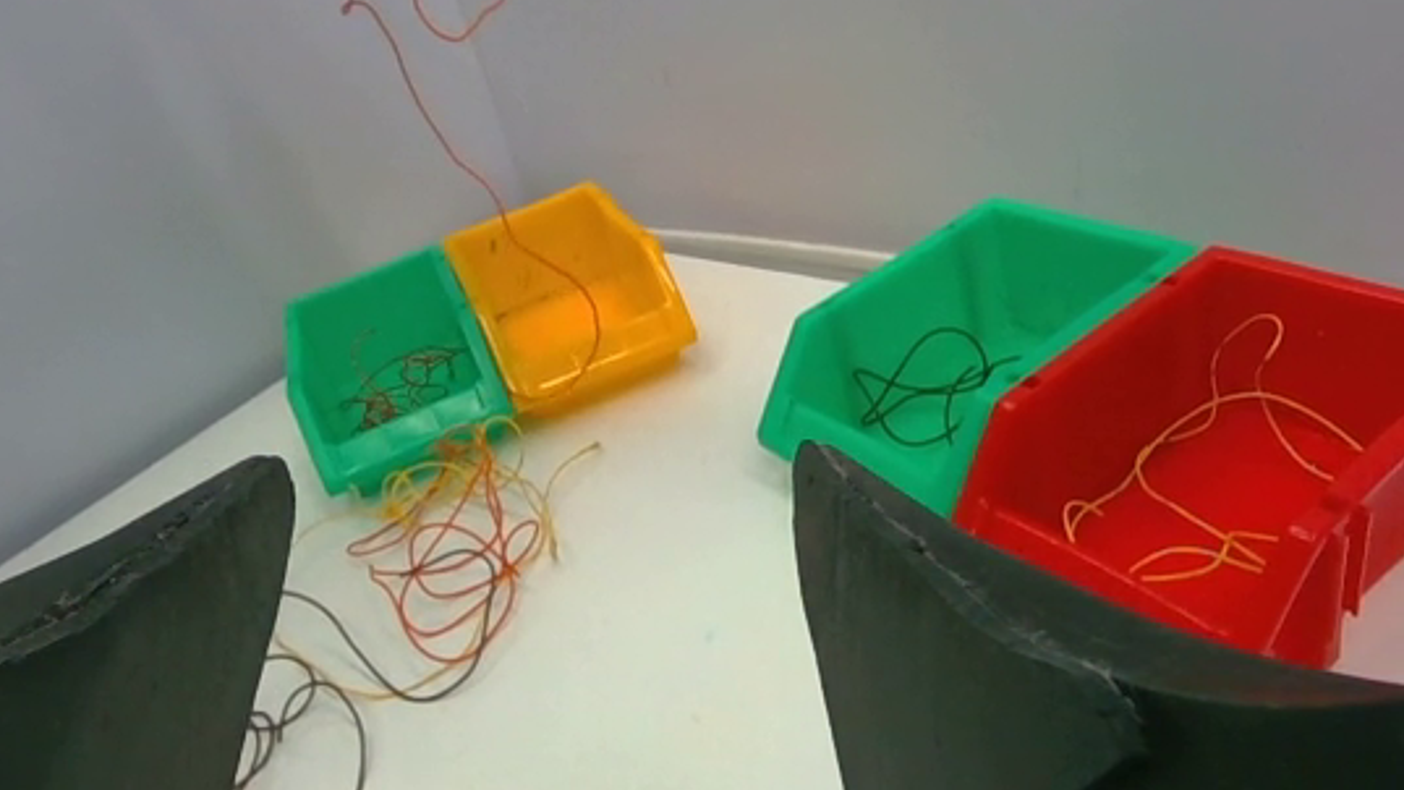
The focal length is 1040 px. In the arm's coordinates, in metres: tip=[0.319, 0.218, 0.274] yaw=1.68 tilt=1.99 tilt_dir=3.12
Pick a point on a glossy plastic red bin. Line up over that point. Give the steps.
Glossy plastic red bin: at (1068, 432)
Spot straight below the gripper: below the picture
Error right in the picture ≈ 0.160 m
Error up in the picture ≈ 0.242 m
Picture right, in the arm's axes = (cos(yaw), sin(yaw)) = (cos(1.68), sin(1.68)) = (-0.109, 0.994)
Picture up, in the arm's axes = (-sin(yaw), cos(yaw)) = (-0.994, -0.109)
Move = error right × picture right + error up × picture up = 0.160 × (-0.109, 0.994) + 0.242 × (-0.994, -0.109) = (-0.258, 0.133) m
Goal = tip + move = (0.319, 0.218) + (-0.258, 0.133) = (0.061, 0.351) m
Distance to move = √((-0.258)² + 0.133²) = 0.290 m
Lined up before moving (within 0.02 m)? 0.290 ≥ 0.02, so no
